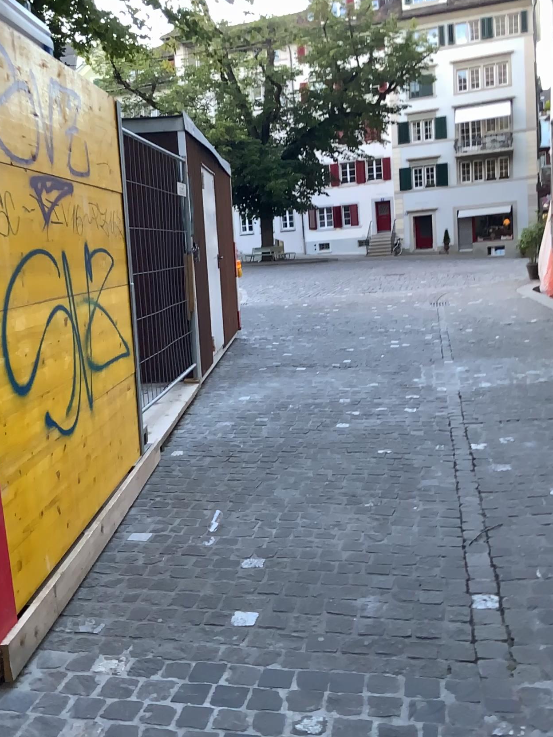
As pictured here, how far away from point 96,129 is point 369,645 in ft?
8.54

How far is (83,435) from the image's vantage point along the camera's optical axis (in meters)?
3.09

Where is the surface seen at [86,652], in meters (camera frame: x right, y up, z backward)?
(-0.63, -0.95, -2.38)

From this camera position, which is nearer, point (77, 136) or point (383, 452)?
point (77, 136)

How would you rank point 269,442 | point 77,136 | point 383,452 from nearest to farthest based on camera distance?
point 77,136
point 383,452
point 269,442

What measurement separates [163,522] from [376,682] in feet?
5.09

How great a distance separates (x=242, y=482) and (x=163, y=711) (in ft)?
6.28

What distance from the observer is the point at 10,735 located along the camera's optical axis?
1941 mm

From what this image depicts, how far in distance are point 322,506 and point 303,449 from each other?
0.86 m

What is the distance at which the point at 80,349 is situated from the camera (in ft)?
10.1

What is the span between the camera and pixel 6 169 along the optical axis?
2.44m

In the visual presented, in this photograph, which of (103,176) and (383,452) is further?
(383,452)

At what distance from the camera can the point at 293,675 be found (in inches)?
87.0

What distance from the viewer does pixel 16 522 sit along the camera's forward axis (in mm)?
2398

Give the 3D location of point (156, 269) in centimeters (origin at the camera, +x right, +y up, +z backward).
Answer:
(-81, 67, -478)

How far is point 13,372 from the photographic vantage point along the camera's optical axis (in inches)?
94.6

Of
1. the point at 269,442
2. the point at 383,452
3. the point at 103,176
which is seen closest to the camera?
the point at 103,176

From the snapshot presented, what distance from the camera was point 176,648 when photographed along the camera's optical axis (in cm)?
239

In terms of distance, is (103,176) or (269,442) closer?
(103,176)

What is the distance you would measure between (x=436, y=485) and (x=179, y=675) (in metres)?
1.91

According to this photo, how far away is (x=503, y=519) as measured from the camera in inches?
128

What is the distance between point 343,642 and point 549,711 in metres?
0.70

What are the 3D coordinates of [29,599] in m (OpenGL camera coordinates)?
(-0.84, -0.78, -2.42)
